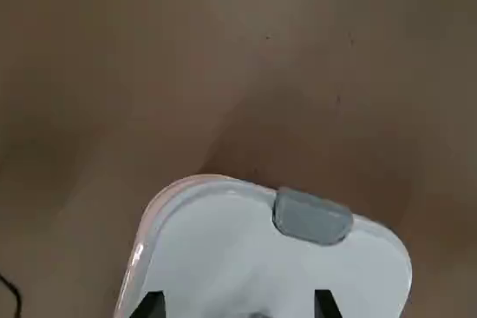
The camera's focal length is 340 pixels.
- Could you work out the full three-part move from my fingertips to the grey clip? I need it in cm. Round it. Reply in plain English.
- The fingertips will meet the grey clip after a gripper-frame move of 4 centimeters to the right, 1 centimeter up and 12 centimeters forward.
